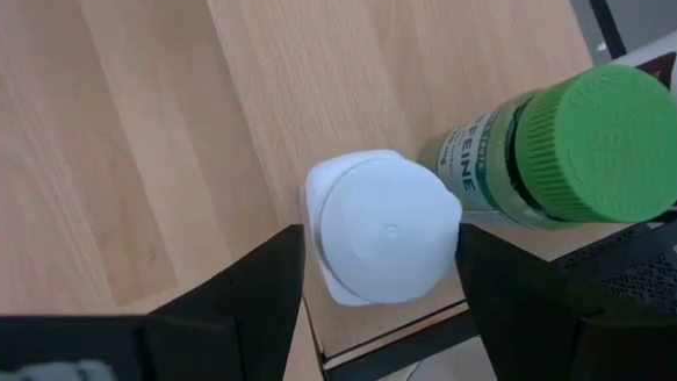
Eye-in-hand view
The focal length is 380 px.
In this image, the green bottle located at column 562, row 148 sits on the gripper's right.
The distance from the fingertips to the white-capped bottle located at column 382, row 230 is 0.4 inches.
